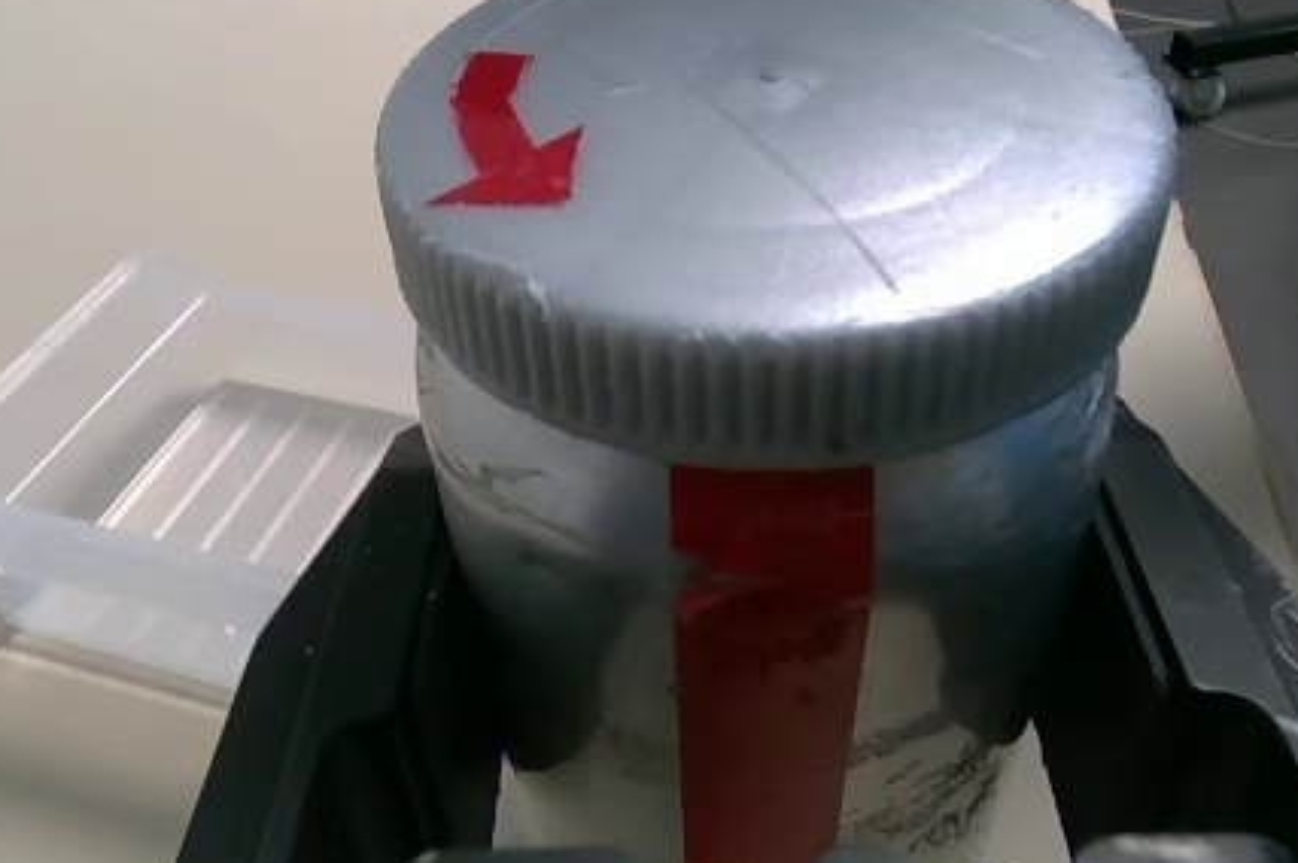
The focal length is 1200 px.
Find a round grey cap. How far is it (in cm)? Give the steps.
Pixel: (800, 202)
Edge pixels: (384, 200), (1168, 200)
Size in the image = 1168 - 384 = 784 px
Real size ≈ 5.0 cm
Distance = focal length * real size / size in the image = 1200 * 5.0 / 784 = 7.7 cm
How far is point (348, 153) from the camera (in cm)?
43.0
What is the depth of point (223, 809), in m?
0.073
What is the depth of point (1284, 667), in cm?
7.9
